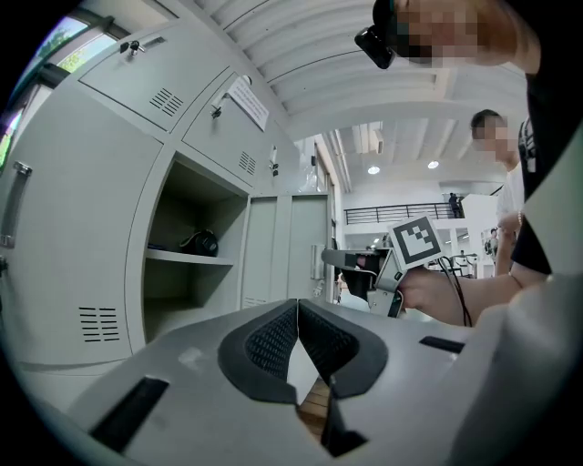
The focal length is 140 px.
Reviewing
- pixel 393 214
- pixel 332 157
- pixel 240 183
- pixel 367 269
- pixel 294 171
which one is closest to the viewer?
pixel 367 269

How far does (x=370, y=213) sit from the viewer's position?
581.4cm

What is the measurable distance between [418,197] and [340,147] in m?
3.979

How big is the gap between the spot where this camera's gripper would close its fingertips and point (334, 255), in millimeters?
134

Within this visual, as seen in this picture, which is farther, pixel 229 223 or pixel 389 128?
pixel 389 128

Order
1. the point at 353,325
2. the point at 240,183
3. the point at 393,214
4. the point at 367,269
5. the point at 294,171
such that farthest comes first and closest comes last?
the point at 393,214
the point at 294,171
the point at 240,183
the point at 367,269
the point at 353,325

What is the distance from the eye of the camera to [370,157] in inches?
184.58

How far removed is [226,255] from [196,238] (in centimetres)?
11.8

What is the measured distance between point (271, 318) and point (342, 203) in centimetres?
696.5

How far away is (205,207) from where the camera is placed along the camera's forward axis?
55.6 centimetres

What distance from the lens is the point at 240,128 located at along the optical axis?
38.0cm

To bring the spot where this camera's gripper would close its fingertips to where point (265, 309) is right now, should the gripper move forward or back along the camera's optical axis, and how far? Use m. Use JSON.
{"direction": "back", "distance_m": 0.025}

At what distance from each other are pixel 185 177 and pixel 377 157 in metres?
6.278

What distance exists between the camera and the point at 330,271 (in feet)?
1.124

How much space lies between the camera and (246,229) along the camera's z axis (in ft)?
1.320

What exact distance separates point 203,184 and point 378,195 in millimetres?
6840

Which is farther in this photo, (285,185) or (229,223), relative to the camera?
(285,185)

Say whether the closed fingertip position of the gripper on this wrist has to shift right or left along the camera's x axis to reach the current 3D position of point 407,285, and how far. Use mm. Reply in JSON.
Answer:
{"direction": "right", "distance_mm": 151}

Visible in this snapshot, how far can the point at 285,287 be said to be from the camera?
34.5 cm

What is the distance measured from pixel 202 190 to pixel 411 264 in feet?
1.805

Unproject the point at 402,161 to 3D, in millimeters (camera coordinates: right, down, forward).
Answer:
(4338, -2875, 4336)

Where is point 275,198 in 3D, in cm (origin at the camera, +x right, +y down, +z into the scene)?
(-5.6, -10.5, 41.3)

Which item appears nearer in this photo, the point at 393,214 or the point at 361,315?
the point at 361,315

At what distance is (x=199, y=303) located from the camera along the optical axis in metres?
0.470

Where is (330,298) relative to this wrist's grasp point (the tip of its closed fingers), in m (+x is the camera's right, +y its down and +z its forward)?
(0.084, 0.112, 0.215)

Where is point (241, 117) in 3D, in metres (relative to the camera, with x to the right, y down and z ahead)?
(-0.181, -0.400, 0.380)

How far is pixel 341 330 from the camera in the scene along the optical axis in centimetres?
6.1
